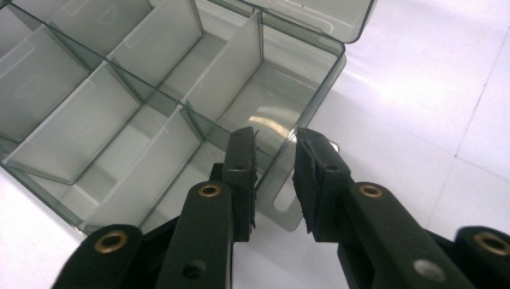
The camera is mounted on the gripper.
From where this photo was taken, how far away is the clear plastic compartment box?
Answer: approx. 5.6 inches
